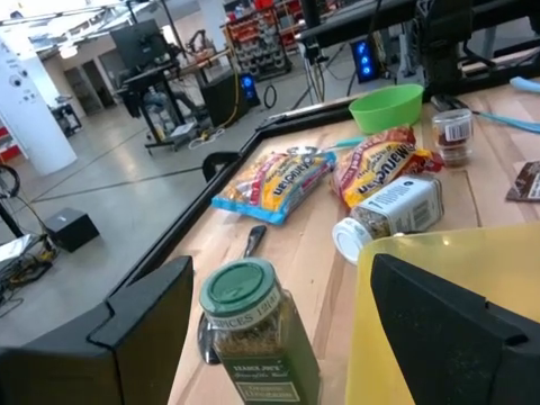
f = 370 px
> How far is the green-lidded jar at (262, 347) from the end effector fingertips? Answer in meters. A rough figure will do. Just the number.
0.11
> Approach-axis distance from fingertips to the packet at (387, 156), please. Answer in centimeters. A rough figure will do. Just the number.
28
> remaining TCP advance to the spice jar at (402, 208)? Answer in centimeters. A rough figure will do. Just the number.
21
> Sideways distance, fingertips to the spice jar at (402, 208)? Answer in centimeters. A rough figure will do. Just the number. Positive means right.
12
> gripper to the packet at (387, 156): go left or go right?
right
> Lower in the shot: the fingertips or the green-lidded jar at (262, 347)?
the green-lidded jar at (262, 347)
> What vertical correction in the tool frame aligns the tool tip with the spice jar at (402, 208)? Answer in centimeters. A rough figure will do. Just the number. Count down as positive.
6
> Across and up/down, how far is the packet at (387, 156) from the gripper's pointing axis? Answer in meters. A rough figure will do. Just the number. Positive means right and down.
0.13, 0.03
